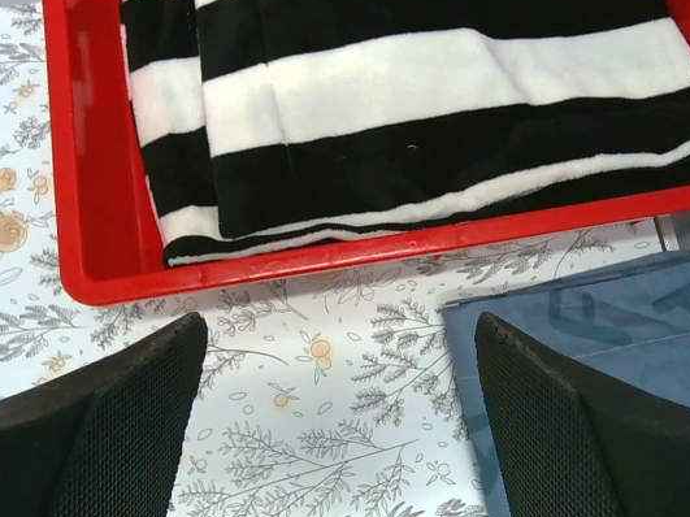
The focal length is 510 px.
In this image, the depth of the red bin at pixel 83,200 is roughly 0.284 m.
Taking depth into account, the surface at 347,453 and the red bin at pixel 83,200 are 0.224 m apart.
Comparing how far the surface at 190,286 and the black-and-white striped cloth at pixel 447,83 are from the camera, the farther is the black-and-white striped cloth at pixel 447,83.
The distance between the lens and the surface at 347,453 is 0.334 m.
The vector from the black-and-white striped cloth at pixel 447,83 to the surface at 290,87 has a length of 0.102 m.
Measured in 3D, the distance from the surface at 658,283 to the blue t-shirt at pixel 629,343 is 0.052 m.
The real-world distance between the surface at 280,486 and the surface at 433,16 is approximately 0.324 m.
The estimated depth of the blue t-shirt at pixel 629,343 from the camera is 0.331 m.
